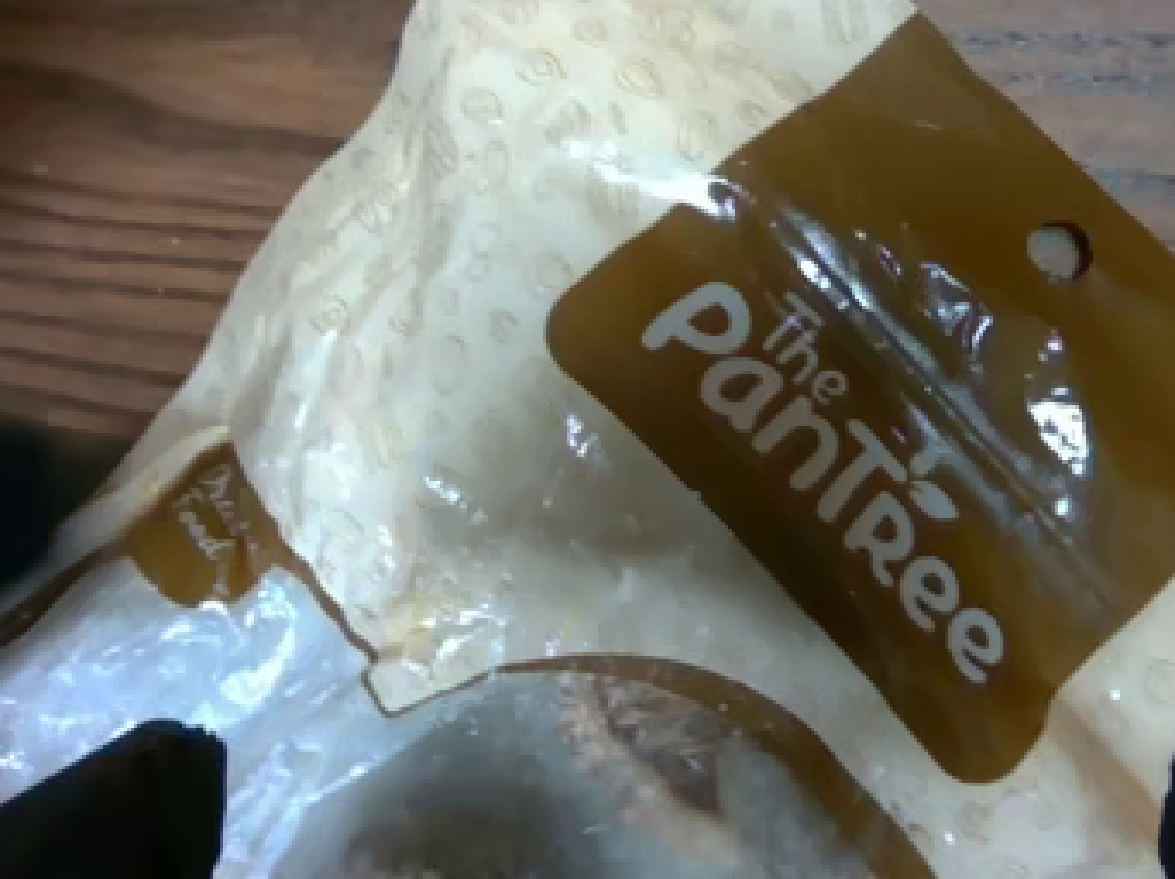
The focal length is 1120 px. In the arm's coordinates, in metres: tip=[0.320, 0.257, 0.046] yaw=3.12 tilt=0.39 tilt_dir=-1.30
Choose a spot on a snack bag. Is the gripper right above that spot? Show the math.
Snack bag: at (719, 520)
Where the gripper would land: (742, 637)
Gap right in the picture: about -0.003 m
Gap up in the picture: about 0.015 m
Picture right, in the arm's axes = (cos(yaw), sin(yaw)) = (cos(3.12), sin(3.12)) = (-1.000, 0.022)
Picture up, in the arm's axes = (-sin(yaw), cos(yaw)) = (-0.022, -1.000)
Move = gap right * picture right + gap up * picture up = -0.003 * (-1.000, 0.022) + 0.015 * (-0.022, -1.000) = (0.003, -0.015) m
Target = tip + move = (0.320, 0.257) + (0.003, -0.015) = (0.323, 0.242) m
Distance to move = sqrt(0.003^2 + (-0.015)^2) = 0.015 m
Lined up (within 0.02 m)? 0.015 < 0.02, so yes
